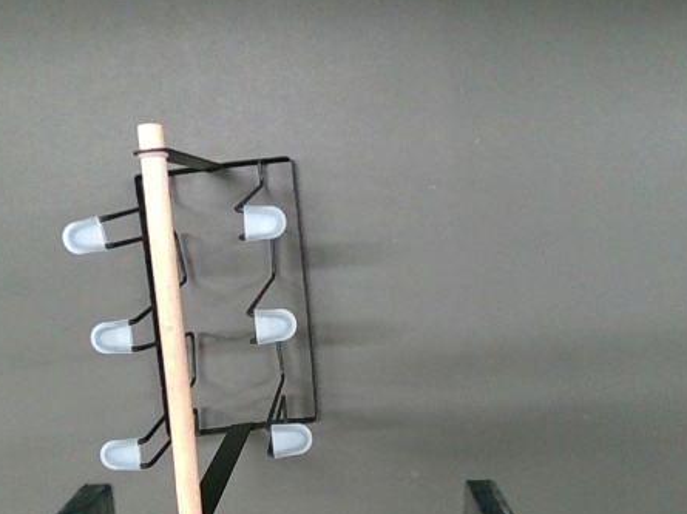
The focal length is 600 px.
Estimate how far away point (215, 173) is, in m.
0.503
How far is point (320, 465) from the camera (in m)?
0.534
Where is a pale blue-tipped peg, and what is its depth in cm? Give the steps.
Pixel: (274, 323)
Opposite edges: (255, 326), (295, 326)
Size in the image = 295 - 255 = 40 px
Actual size ~ 2.4 cm
Distance from the camera = focal length * actual size / size in the image = 600 * 2.4 / 40 = 36.0 cm
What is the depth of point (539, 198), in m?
0.500
